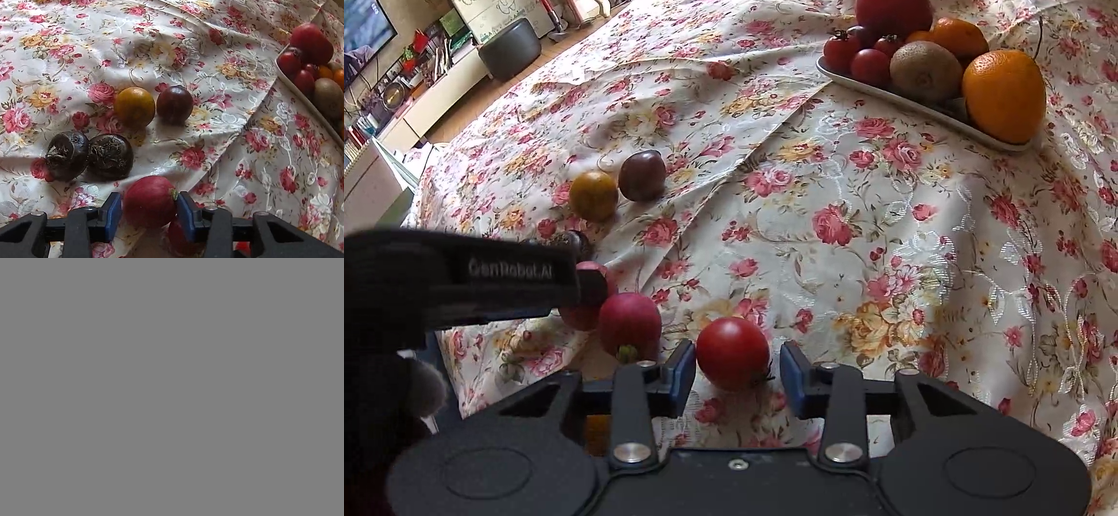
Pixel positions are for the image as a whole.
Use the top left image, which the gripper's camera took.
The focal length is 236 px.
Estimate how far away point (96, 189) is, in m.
0.178
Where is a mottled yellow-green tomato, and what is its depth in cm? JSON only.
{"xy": [134, 106], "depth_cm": 19.8}
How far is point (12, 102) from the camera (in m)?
0.190
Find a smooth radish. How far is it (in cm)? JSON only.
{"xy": [149, 201], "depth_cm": 14.1}
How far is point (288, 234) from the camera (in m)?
0.074
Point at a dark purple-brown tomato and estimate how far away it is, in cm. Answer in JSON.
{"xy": [174, 105], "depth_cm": 20.9}
